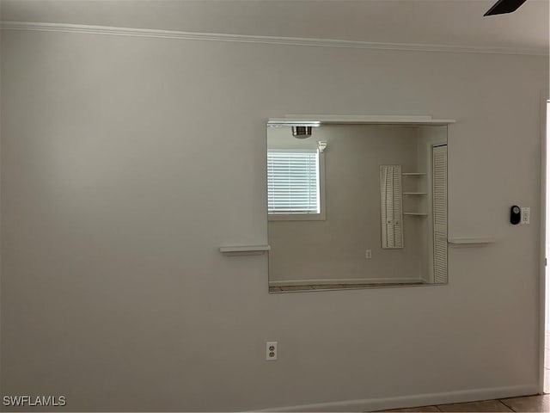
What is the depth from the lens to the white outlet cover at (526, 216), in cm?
337.7
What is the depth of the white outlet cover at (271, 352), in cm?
303.9
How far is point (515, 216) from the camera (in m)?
3.348
